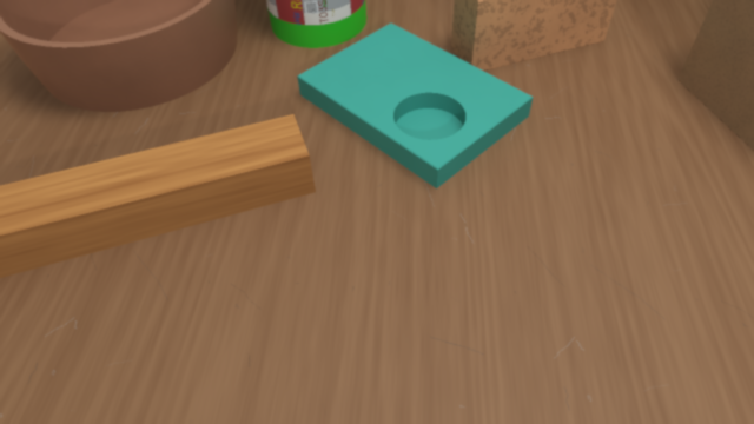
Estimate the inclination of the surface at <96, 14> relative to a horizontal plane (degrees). 1
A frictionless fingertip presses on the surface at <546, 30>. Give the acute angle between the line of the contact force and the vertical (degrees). 90
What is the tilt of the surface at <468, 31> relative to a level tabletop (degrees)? 90
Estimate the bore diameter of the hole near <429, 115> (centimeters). 3
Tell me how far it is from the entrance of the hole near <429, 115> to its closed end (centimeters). 1
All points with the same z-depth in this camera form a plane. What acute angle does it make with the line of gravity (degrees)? 50
